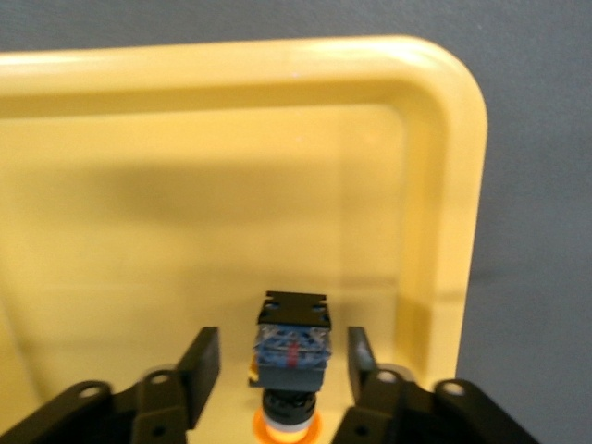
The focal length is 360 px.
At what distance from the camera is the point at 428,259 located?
16.3 centimetres

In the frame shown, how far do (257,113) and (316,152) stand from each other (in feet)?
0.102

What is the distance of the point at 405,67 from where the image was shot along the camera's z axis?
0.126 m

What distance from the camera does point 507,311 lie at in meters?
0.191

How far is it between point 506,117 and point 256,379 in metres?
0.166

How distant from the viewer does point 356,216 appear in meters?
0.172

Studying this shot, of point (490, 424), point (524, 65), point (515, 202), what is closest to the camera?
point (490, 424)

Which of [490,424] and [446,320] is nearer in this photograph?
[490,424]

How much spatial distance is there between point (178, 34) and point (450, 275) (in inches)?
6.10

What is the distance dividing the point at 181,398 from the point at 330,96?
124mm

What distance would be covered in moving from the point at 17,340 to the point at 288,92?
0.201 meters

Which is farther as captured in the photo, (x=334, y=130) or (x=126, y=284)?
(x=126, y=284)

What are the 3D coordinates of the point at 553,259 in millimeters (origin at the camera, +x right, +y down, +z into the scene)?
(130, 18, 180)

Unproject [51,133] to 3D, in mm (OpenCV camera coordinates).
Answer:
(-112, -41, 160)

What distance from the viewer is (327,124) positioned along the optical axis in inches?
6.23

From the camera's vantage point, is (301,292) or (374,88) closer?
(374,88)

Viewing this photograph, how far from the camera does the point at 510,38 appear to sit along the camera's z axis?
14.7 cm

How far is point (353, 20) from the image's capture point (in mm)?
145

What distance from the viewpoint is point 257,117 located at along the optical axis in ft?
0.517

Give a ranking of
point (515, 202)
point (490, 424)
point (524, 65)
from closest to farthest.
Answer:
point (490, 424) → point (524, 65) → point (515, 202)

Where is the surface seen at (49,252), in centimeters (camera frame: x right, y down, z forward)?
(-12.6, 1.5, 18.0)

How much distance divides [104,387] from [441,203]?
0.138 meters

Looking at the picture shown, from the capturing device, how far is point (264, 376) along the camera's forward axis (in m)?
0.166
